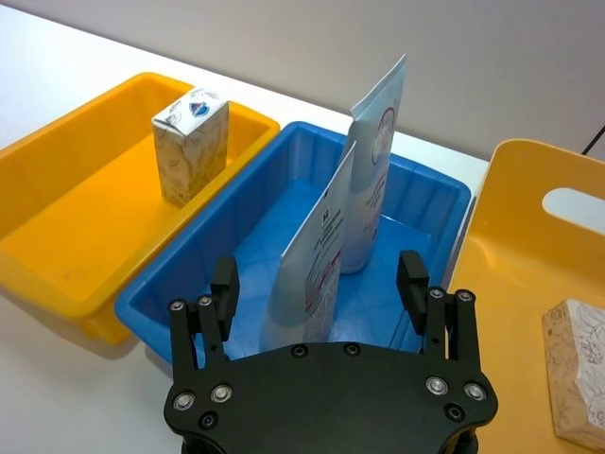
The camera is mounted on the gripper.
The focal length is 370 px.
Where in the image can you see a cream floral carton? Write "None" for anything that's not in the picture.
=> (190, 142)
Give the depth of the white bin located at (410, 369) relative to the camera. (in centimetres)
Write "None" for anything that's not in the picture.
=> None
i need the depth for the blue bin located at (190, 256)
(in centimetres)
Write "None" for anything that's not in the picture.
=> Its depth is about 27.3 cm.
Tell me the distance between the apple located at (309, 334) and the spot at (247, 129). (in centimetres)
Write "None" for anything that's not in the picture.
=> None
